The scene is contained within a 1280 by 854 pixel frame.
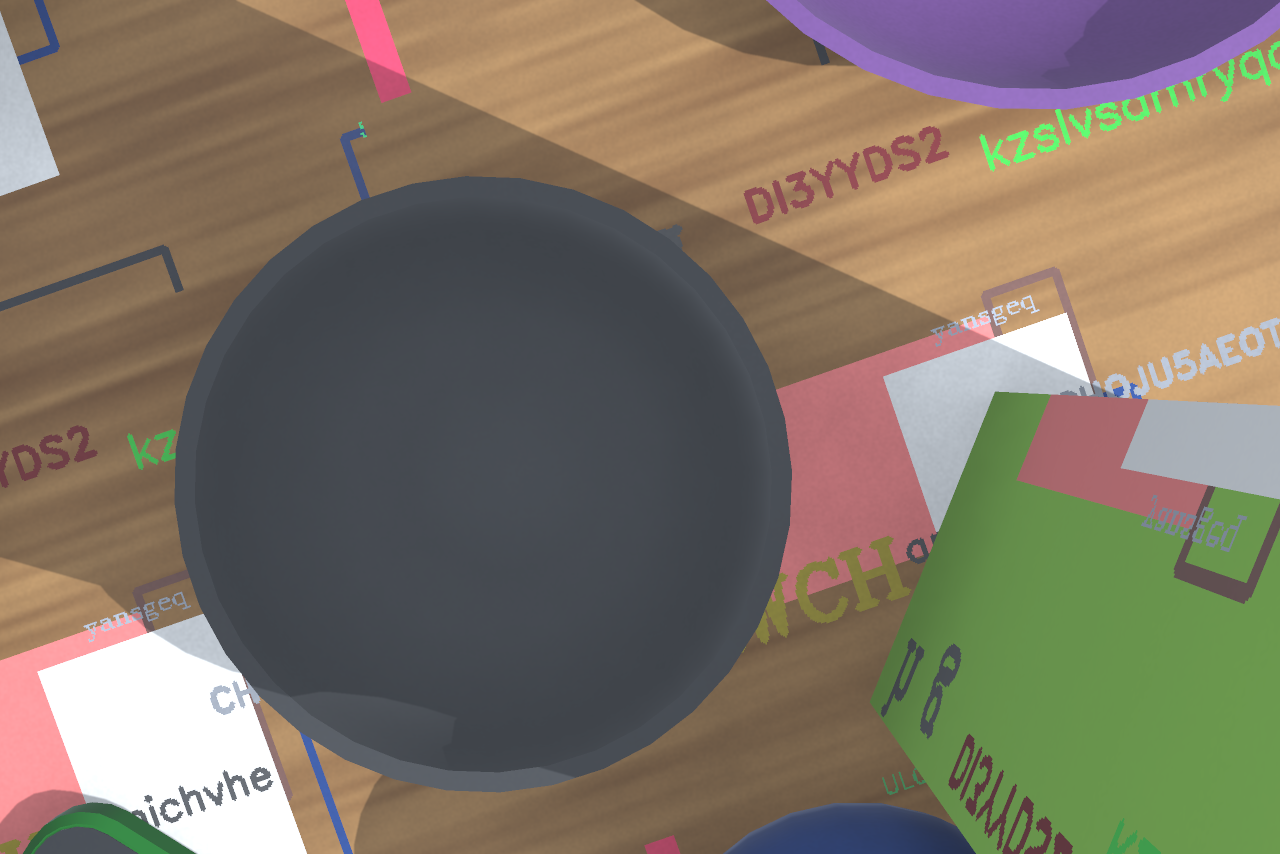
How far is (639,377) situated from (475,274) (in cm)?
3.1

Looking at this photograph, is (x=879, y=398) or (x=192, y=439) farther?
(x=879, y=398)

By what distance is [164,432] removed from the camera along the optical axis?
0.23 m

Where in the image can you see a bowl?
(483, 484)

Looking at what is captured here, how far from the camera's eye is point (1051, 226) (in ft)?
0.74

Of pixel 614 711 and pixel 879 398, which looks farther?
pixel 879 398

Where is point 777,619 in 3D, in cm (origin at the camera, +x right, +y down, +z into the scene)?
(2.4, 3.3, 22.9)

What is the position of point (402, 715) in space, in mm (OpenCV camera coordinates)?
(-37, 45, 210)

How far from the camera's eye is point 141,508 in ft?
0.75

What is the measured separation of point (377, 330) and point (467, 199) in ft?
0.11

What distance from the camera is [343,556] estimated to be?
0.22 meters

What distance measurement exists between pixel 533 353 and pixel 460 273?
0.02 m

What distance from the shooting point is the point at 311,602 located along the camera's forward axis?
8.46 inches

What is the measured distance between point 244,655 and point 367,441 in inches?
1.68

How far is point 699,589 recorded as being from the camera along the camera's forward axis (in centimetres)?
21.3

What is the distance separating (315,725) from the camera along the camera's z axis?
19.9 cm

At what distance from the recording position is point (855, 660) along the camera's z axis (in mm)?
230
